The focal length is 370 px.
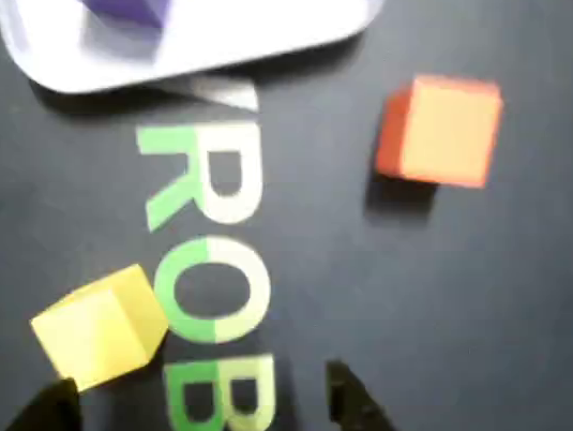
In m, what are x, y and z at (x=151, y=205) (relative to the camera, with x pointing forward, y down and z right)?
(0.119, -0.003, -0.044)

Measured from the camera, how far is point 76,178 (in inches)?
4.56

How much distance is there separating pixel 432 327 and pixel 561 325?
52 mm

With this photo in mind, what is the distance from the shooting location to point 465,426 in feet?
0.48

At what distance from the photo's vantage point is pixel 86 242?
0.12 metres

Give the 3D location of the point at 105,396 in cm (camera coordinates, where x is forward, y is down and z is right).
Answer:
(13.2, 6.5, -6.5)

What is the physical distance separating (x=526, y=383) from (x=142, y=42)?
0.18 m

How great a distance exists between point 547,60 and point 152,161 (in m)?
0.13

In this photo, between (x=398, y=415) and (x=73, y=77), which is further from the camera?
(x=398, y=415)

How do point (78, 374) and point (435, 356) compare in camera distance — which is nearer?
point (78, 374)

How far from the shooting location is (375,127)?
0.12m

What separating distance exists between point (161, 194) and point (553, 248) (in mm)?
139

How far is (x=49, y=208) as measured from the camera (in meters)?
0.12

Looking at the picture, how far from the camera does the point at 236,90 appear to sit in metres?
0.12

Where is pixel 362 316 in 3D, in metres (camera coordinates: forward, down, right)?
(0.134, 0.036, 0.027)

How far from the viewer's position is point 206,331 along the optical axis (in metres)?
0.13

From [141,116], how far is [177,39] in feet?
0.08

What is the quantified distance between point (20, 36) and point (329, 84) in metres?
0.09

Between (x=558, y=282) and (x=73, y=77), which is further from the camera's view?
(x=558, y=282)

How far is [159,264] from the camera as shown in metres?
0.12

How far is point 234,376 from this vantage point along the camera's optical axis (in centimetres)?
13.5
